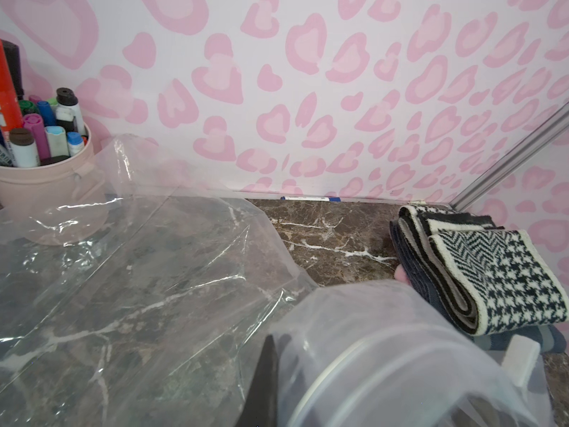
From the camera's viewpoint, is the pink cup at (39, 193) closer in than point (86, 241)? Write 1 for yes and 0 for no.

1

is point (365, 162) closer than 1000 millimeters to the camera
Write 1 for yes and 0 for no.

1

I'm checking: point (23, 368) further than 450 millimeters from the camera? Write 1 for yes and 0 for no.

0

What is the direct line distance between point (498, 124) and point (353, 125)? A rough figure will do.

approximately 362 millimeters

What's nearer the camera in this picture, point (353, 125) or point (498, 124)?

point (353, 125)

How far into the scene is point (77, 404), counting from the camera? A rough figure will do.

approximately 211 millimeters

